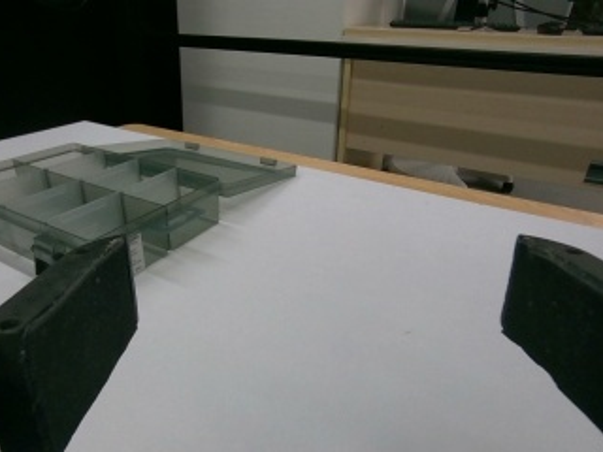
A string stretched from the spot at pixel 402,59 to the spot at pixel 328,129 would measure 48cm.
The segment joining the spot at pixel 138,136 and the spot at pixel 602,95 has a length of 114cm.
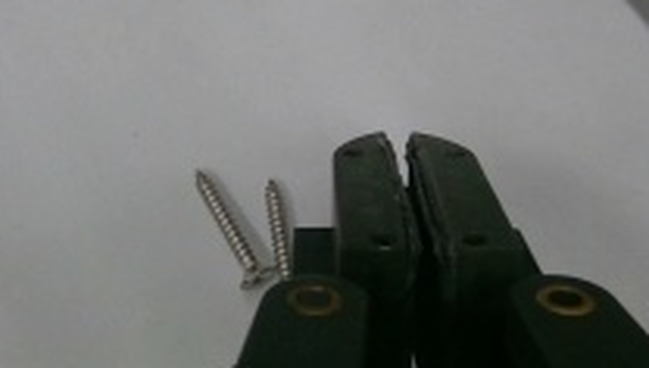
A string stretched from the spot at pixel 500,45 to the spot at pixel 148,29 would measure 7cm.
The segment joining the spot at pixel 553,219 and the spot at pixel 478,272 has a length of 5cm.
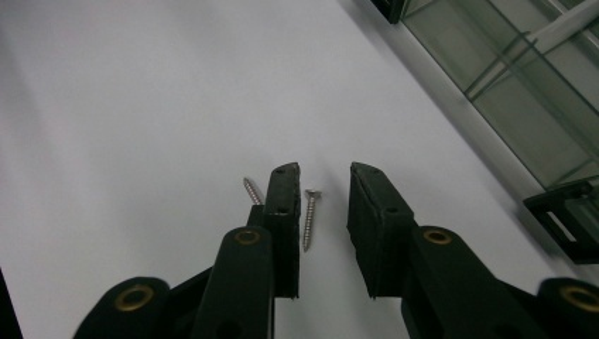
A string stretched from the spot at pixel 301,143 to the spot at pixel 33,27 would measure 15cm.
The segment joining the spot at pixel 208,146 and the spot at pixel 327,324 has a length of 9cm.
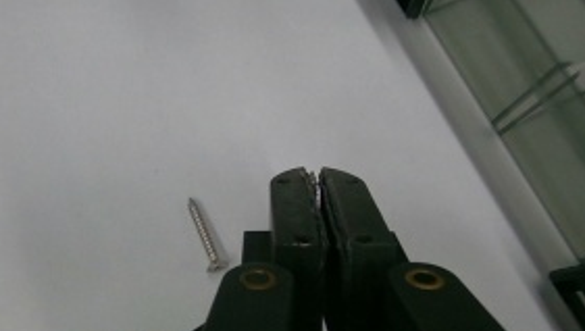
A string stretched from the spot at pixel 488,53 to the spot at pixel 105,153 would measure 12cm.
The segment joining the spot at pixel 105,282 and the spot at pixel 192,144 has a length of 5cm.
